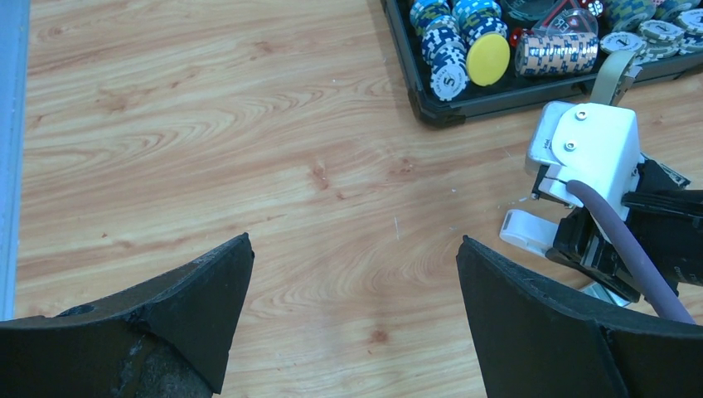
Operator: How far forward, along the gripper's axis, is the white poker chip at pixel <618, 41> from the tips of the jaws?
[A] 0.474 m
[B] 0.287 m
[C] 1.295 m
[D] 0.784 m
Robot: B
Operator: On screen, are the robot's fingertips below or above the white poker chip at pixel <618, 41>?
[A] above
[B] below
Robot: B
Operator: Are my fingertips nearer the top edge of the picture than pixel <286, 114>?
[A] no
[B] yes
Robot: A
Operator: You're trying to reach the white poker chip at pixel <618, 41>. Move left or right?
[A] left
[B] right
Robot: B
